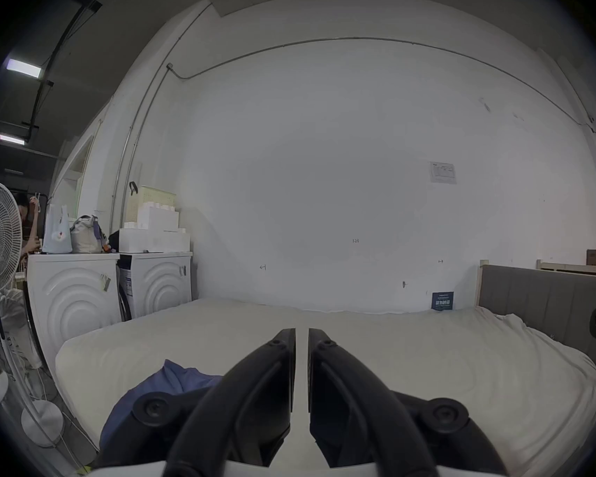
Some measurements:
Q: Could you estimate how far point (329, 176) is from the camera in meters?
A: 1.32 m.
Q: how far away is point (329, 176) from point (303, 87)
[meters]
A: 0.91 m.
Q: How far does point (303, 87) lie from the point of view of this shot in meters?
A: 1.41 m.
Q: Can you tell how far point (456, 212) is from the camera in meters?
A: 1.10 m.
